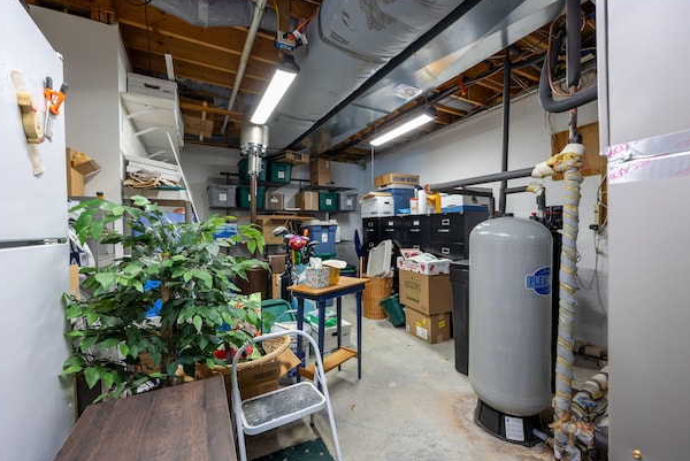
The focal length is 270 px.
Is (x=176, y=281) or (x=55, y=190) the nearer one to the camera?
(x=55, y=190)

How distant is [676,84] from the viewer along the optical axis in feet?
2.40

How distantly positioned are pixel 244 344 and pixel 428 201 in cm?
328

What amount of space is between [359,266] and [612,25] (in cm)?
468

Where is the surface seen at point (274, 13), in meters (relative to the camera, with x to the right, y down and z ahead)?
(-0.57, -1.74, 2.16)

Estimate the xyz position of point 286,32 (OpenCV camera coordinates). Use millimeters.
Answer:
(-443, -1490, 2027)

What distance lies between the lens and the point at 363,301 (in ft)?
13.2

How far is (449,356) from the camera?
2.65 meters

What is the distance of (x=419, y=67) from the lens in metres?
2.17

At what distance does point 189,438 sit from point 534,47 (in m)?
3.53

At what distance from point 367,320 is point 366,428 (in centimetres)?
208

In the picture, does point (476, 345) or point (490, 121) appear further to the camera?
point (490, 121)

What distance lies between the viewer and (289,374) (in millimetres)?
2038

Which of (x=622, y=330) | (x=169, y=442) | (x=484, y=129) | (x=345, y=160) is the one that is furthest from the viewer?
(x=345, y=160)

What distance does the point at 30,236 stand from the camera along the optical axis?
72 centimetres

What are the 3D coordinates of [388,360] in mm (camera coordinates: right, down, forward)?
(403, 1238, 2569)

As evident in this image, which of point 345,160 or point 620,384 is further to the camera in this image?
point 345,160

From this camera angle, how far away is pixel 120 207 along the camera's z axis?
2.91 feet

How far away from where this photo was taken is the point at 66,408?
0.86 meters

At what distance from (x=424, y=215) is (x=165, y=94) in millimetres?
3263

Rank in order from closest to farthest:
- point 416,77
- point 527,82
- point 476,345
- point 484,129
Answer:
point 476,345
point 416,77
point 527,82
point 484,129

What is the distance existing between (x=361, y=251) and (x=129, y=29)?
14.1ft

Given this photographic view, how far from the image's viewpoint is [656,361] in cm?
78
